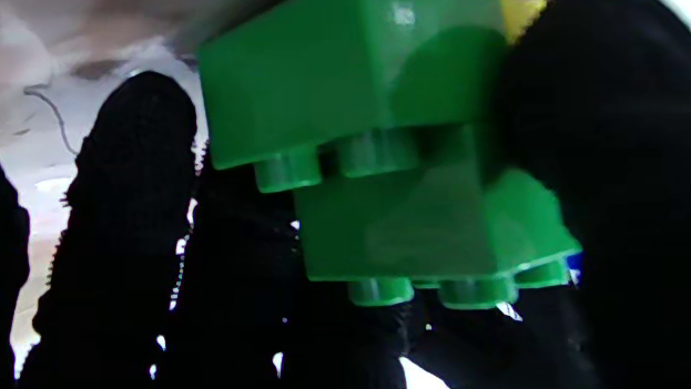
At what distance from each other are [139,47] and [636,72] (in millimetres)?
60

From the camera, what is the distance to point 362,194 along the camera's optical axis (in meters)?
0.085

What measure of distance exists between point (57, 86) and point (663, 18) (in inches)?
3.18

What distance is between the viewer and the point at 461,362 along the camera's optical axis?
14.55 inches

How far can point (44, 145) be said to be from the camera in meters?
0.115

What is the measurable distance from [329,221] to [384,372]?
0.120 ft

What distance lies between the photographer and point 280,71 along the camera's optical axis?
7.8cm

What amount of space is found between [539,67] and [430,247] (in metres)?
0.025

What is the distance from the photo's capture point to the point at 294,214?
3.95 inches

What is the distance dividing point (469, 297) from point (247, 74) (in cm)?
4.1

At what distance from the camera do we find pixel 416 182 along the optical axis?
82 mm

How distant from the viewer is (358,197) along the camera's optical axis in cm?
8.6

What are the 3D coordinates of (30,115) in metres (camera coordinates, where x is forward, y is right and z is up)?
(0.097, -0.055, 0.014)

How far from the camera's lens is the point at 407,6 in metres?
0.076

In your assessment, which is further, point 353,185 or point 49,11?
point 353,185

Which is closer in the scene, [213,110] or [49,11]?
[49,11]

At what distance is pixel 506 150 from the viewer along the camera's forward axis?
0.085 meters

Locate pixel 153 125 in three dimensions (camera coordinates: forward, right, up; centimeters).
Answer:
(8.2, -2.7, 1.0)

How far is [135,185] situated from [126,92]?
0.54 inches

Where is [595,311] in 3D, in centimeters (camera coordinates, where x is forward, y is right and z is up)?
(7.4, 2.5, -1.2)
